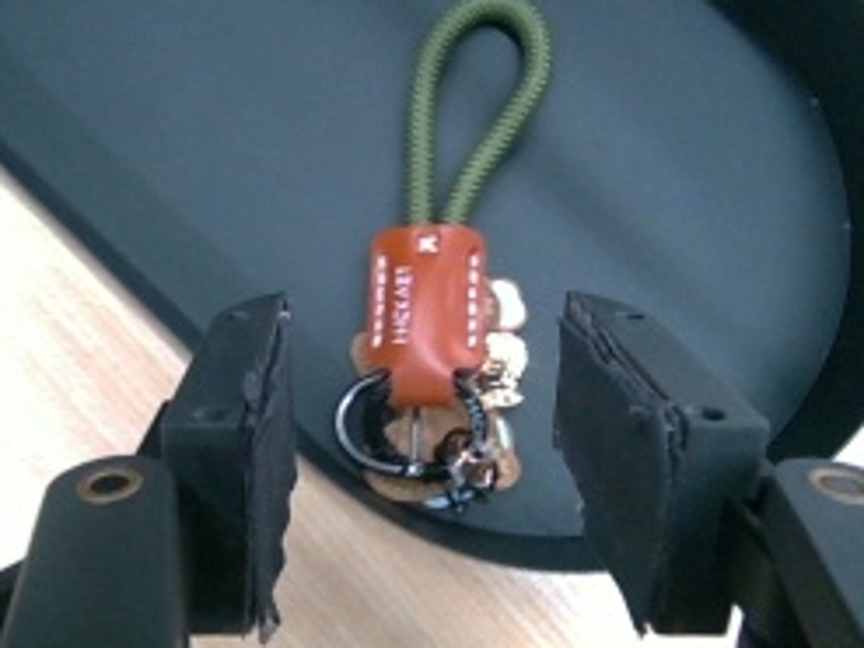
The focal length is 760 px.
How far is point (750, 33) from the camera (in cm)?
18.8
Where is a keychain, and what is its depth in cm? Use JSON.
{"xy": [438, 352], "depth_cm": 16.6}
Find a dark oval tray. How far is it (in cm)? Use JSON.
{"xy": [159, 40], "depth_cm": 19.7}
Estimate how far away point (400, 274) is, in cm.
17.1
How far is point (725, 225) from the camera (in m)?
0.183
